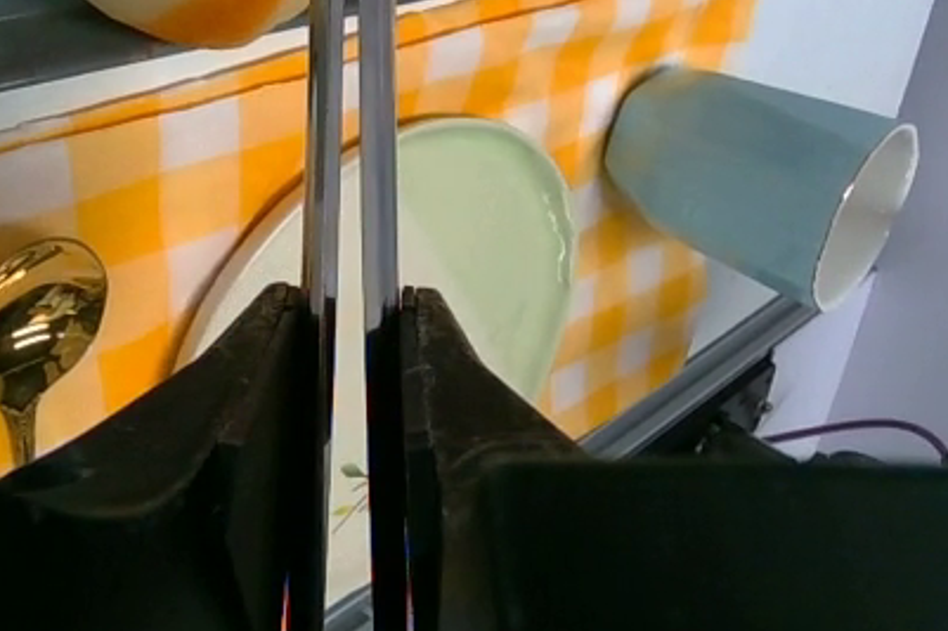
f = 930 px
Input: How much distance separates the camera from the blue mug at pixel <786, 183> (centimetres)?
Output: Estimated at 36 cm.
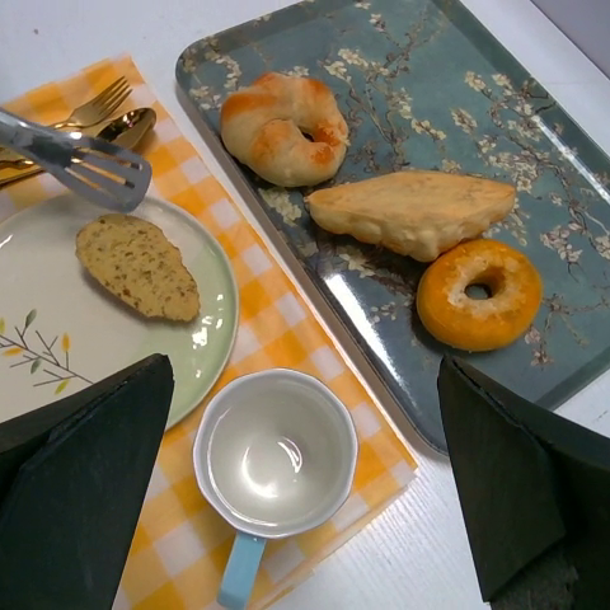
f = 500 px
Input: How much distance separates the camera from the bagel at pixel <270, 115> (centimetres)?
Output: Estimated at 40 cm.
